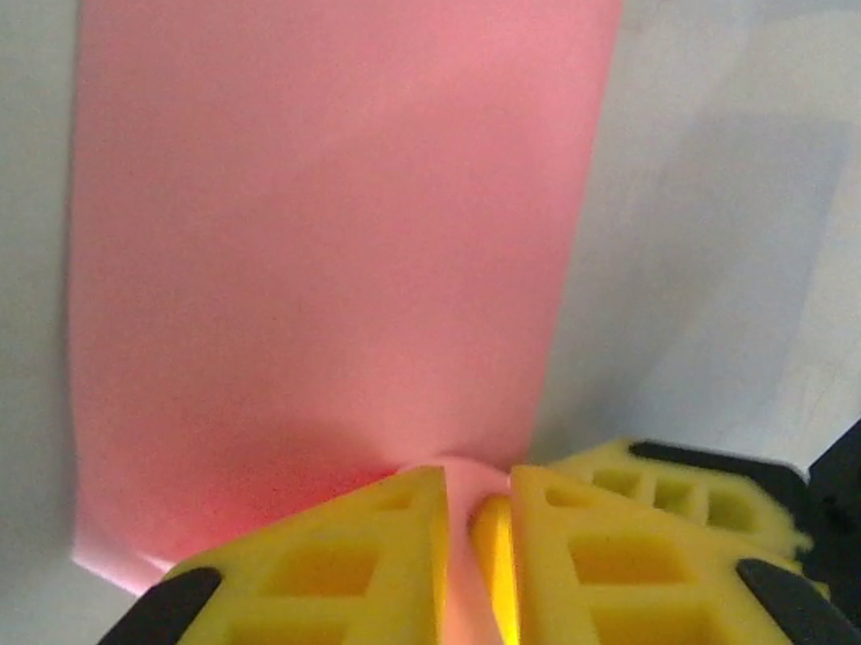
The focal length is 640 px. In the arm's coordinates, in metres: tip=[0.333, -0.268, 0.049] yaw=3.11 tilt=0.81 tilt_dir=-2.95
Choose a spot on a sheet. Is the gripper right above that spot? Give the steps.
Sheet: at (322, 197)
Where the gripper would land: (354, 423)
Gap right in the image: about -0.003 m
Gap up in the image: about 0.042 m
Image right, in the arm's axes = (cos(yaw), sin(yaw)) = (cos(3.11), sin(3.11)) = (-1.000, 0.032)
Image up, in the arm's axes = (-sin(yaw), cos(yaw)) = (-0.032, -1.000)
Move = gap right * image right + gap up * image up = -0.003 * (-1.000, 0.032) + 0.042 * (-0.032, -1.000) = (0.002, -0.042) m
Goal = tip + move = (0.333, -0.268) + (0.002, -0.042) = (0.335, -0.310) m
Distance to move = sqrt(0.002^2 + (-0.042)^2) = 0.042 m
Lined up (within 0.02 m)? 0.042 >= 0.02, so no
